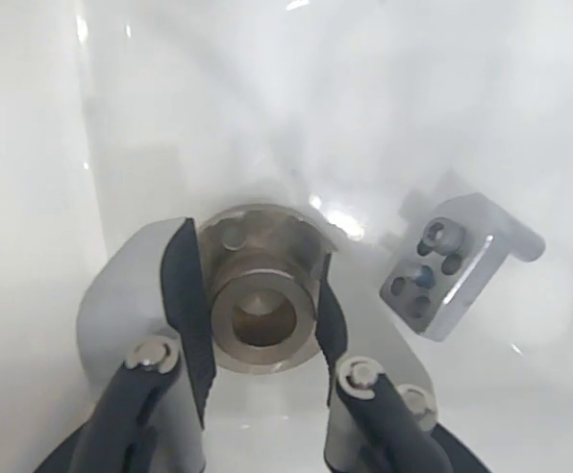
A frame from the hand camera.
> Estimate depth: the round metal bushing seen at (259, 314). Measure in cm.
13.8
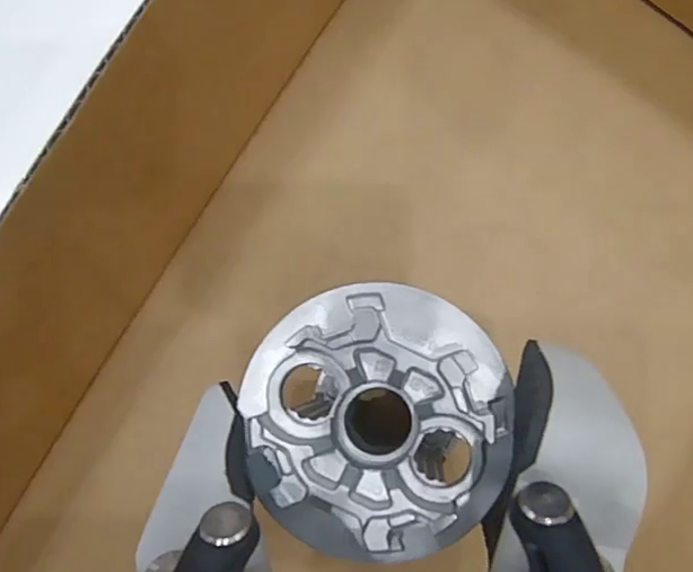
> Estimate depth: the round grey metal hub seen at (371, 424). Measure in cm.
10.4
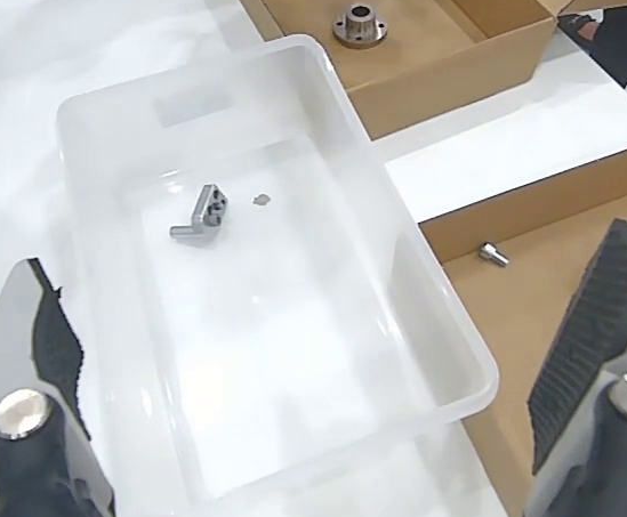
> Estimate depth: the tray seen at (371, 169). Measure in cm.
35.4
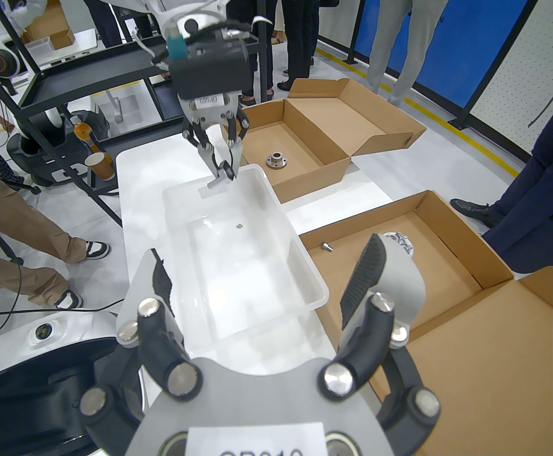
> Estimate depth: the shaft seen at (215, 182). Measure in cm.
31.9
